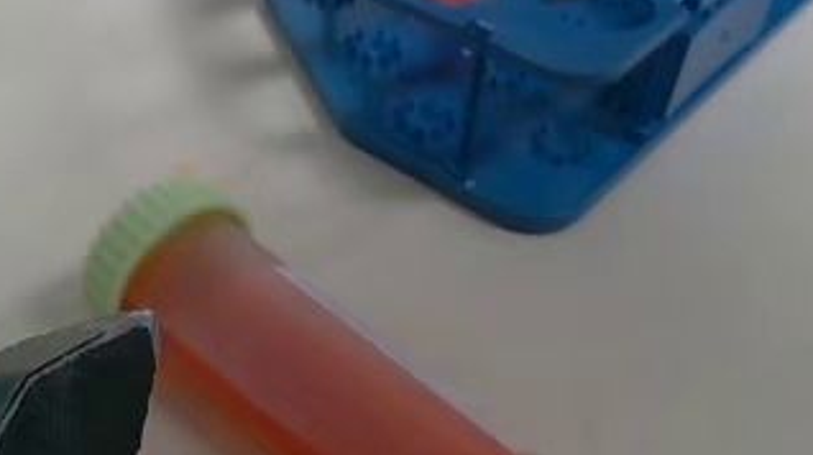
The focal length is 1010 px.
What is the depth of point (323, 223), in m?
0.232
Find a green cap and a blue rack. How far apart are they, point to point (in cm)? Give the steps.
Green cap: pixel (172, 203), depth ≈ 18.6 cm
Blue rack: pixel (507, 49), depth ≈ 21.7 cm
Gap across the image ≈ 7.3 cm
Depth gap = 21.7 − 18.6 = 3.1 cm
Distance = √(gap across the image² + depth gap²) = √(7.3² + 3.1²) = 7.9 cm
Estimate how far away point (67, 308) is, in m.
0.198
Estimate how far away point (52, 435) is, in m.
0.077
